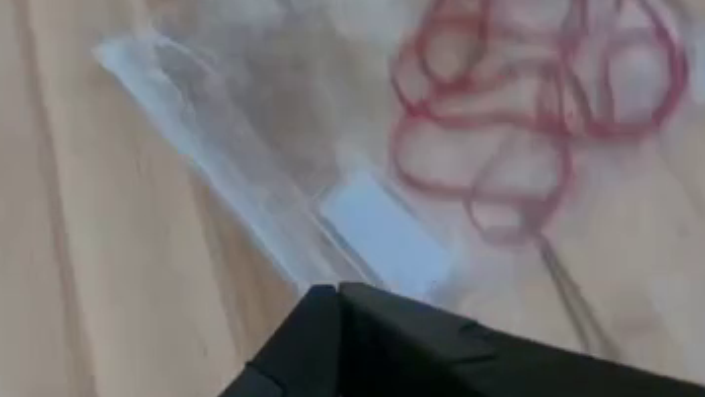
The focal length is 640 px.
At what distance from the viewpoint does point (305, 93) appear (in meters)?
0.233

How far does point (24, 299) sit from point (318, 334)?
178 mm

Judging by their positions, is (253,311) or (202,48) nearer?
(253,311)

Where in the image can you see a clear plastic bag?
(293,56)

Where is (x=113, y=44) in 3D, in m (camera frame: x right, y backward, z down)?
(-0.097, -0.249, -0.063)

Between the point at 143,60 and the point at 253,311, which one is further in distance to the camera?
the point at 143,60

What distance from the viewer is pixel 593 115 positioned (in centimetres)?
21.9

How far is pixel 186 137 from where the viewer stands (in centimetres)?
23.3

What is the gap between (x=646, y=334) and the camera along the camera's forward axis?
0.196m

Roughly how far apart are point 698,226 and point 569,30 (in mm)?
76

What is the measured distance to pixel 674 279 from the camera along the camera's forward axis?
20.0 centimetres

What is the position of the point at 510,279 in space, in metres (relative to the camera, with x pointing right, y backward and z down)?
(0.048, -0.205, 0.025)

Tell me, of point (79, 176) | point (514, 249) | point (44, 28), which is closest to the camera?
point (514, 249)

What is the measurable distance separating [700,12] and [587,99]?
48 millimetres

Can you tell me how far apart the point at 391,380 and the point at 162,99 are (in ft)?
0.633

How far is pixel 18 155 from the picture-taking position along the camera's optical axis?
0.783 feet

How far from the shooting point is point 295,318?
0.090 m

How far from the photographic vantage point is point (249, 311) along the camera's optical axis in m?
0.210
